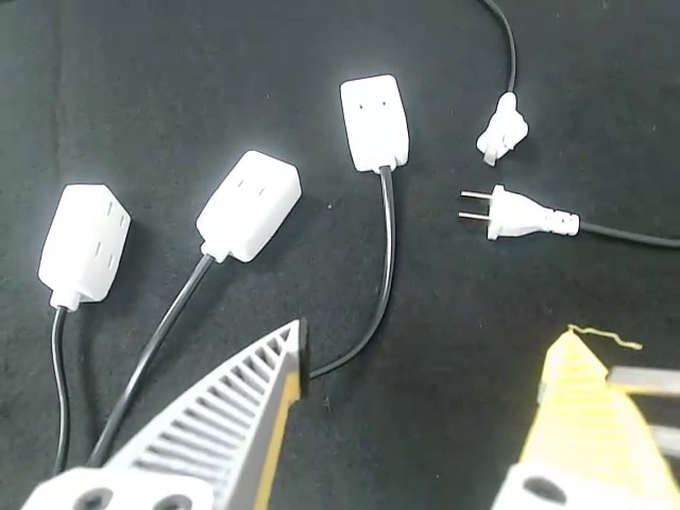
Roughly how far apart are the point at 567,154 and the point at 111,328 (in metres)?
0.24

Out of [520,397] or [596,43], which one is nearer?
[520,397]

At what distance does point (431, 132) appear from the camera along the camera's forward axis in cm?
26.3

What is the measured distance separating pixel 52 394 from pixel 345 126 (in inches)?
7.58

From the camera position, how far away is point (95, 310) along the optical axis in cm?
22.3

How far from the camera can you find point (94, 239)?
8.47 inches

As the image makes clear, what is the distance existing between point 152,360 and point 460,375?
0.13 meters

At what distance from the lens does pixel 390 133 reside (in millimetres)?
242

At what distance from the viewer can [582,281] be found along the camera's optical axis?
218mm

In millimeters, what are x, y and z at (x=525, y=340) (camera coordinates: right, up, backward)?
(80, -36, -205)

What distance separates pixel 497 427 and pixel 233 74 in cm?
24.4

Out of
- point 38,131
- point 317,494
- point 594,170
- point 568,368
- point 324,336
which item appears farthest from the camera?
point 38,131

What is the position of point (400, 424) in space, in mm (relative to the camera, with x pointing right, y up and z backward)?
(24, -67, -190)

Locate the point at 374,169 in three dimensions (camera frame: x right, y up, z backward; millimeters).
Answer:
(19, 44, -244)

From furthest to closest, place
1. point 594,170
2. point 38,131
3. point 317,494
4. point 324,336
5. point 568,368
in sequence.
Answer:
point 38,131 > point 594,170 > point 324,336 > point 317,494 > point 568,368

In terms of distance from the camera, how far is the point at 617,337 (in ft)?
0.67

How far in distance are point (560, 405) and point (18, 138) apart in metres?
0.31

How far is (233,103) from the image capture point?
286mm

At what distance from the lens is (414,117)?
0.27 meters

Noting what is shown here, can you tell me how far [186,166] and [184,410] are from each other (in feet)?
0.65

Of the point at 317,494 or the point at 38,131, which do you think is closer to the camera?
the point at 317,494

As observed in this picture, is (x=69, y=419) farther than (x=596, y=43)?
No

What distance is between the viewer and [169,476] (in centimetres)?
7.4
